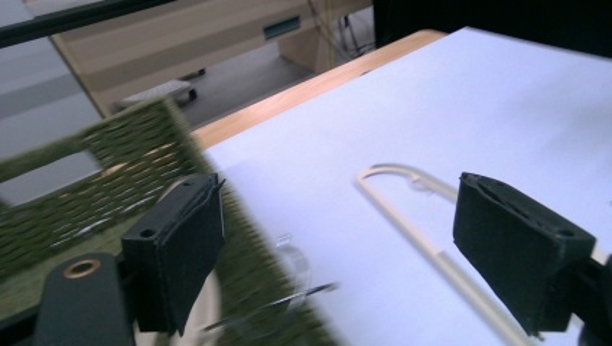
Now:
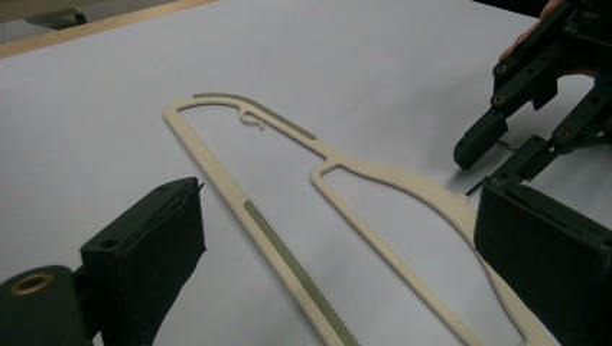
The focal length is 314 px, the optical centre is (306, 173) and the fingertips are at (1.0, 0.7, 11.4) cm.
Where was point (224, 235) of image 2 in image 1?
[426, 281]
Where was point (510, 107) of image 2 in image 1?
out of view
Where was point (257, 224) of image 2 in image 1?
[451, 271]
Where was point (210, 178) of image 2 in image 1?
[407, 233]
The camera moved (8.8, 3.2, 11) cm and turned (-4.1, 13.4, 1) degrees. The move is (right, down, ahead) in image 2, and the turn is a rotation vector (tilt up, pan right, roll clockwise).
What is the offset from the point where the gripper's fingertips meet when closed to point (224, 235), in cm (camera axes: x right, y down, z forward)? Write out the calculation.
Match in image 1: (426, 281)
Lens distortion: small
Corrected for the turn = (426, 281) rotated by (4.1, -13.4, -1) degrees = (347, 250)
Disparity in x = 347 − 224 = 123 px
Pixels from centre = 347 − 306 = 41 px
Depth = (focal length × move right − pixels from centre × move ahead) / disparity = (314 × 8.8 − 41 × 11) / 123 = (2763.2 − 451) / 123 = 2312.2 / 123 = 18.8 cm
Right of the camera = (x − centre x) × depth / focal length = (224 − 306) × 18.8 / 314 = -4.9 cm
Down from the camera = (y − centre y) × depth / focal length = (235 − 173) × 18.8 / 314 = 3.7 cm
From the fingertips = (right, down, depth) − fingertips = (-4.9, 3.7, 18.8) − (1.0, 0.7, 11.4) = (-5.9, 3.0, 7.4) cm
Would closing now pinch that exact spot? no
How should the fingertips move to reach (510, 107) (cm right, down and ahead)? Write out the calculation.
Match in image 1: out of view, so can't triangulate
Depth by eye ≈ 20.6 cm
Right of the camera = (x − centre x) × depth / focal length = (510 − 306) × 20.6 / 314 = 13.4 cm
Down from the camera = (y − centre y) × depth / focal length = (107 − 173) × 20.6 / 314 = -4.3 cm
From the fingertips = (right, down, depth) − fingertips = (13.4, -4.3, 20.6) − (1.0, 0.7, 11.4) = (12.4, -5.0, 9.2) cm
Would closing now pinch that exact spot? no
